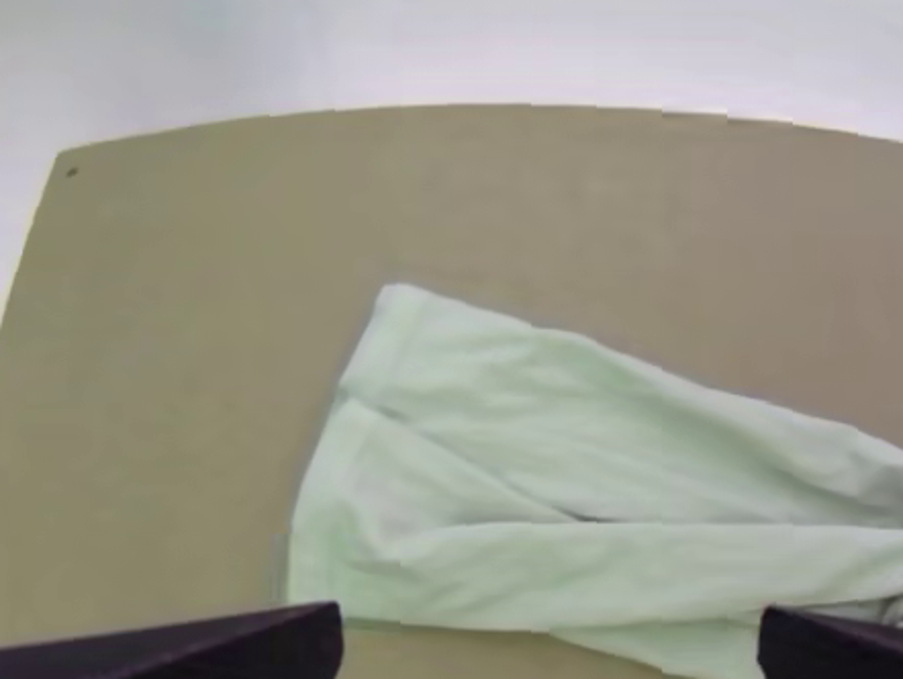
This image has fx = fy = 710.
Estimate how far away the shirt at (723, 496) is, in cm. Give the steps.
Real span ~ 15.3 cm
Opposite edges: (672, 673), (752, 398)
Span in pixels = sqrt((752 - 672)**2 + (673 - 398)**2) = 286 px
Distance from the camera = focal length * real span / span in pixels = 710 * 15.3 / 286 = 38.0 cm
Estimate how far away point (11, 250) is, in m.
0.556
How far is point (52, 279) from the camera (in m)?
0.383
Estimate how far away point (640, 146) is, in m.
0.446
